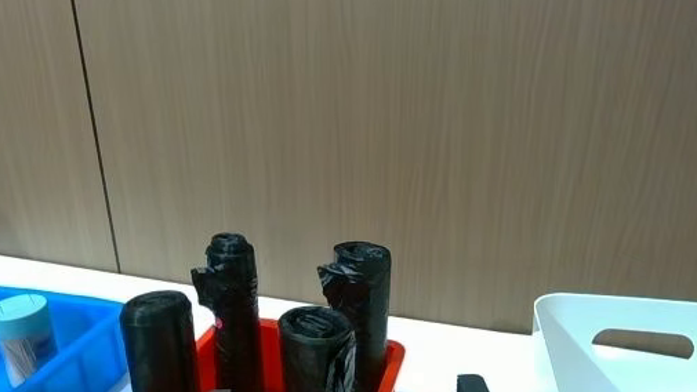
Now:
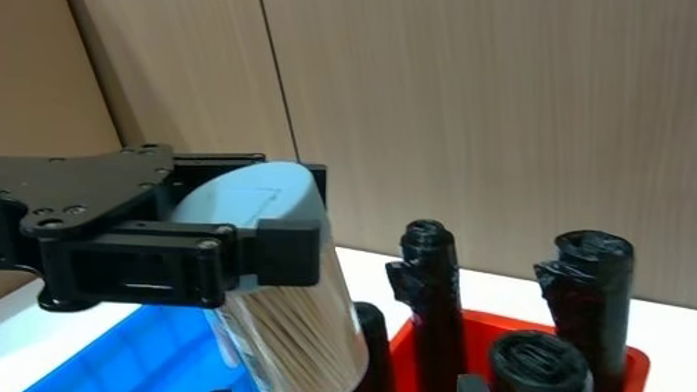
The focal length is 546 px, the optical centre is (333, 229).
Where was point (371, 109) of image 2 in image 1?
[183, 145]
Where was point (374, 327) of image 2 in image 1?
[181, 310]
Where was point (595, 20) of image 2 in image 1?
[369, 87]
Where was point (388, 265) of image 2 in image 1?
[194, 271]
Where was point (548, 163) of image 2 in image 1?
[334, 201]
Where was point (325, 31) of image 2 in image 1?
[142, 68]
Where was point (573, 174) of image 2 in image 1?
[353, 210]
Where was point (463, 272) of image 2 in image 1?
[262, 293]
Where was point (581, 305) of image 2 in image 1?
[353, 298]
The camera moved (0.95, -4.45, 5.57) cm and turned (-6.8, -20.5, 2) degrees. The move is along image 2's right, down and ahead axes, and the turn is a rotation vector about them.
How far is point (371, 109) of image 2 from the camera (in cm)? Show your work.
In image 1: (183, 145)
Lens distortion: small
Without the rotation = (183, 145) rotated by (6.8, 20.5, -2) degrees = (377, 82)
Disparity in y = 82 - 109 = -27 px
Pixels from centre = 82 - 229 = -147 px
Depth = (focal length · move down - pixels from centre · move ahead) / disparity = (546 · (-4.45) - (-147) · 5.57) / (-27) = (-2429.7 - (-818.79)) / (-27) = -1610.91 / (-27) = 59.7 cm
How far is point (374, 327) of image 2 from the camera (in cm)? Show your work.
In image 1: (181, 310)
Lens distortion: small
Without the rotation = (181, 310) rotated by (6.8, 20.5, -2) degrees = (383, 244)
Disparity in y = 244 - 327 = -83 px
Pixels from centre = 244 - 229 = 15 px
Depth = (focal length · move down - pixels from centre · move ahead) / disparity = (546 · (-4.45) - 15 · 5.57) / (-83) = (-2429.7 - 83.55) / (-83) = -2513.25 / (-83) = 30.3 cm
